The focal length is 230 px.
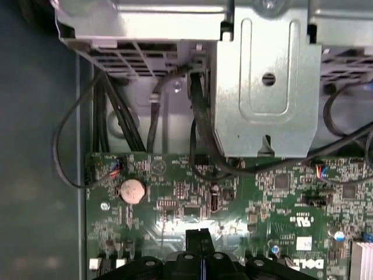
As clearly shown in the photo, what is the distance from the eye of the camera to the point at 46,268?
141 millimetres

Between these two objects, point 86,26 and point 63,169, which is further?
point 63,169

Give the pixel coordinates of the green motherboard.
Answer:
(280, 192)

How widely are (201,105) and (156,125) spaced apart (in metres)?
0.09

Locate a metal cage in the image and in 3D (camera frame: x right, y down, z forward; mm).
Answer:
[263,87], at (36, -25, 105)

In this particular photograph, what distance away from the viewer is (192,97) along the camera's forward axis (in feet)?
0.40

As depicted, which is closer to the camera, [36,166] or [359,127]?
[36,166]

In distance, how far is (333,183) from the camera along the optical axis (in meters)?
0.19

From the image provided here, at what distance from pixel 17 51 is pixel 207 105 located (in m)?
0.10

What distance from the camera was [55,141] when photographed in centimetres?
14.6

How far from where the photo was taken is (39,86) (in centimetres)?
13.1

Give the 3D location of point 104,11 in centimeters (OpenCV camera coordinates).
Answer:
(-3.6, -5.9, 10.3)

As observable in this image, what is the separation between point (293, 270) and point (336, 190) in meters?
0.13

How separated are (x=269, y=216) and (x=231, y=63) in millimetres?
141

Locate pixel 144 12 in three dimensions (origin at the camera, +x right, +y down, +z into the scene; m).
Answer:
(-0.019, -0.059, 0.104)

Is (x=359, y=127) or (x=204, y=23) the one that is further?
(x=359, y=127)

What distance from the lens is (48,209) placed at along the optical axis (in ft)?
0.47

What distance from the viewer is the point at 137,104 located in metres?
0.20

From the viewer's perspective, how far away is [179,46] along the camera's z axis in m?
0.12
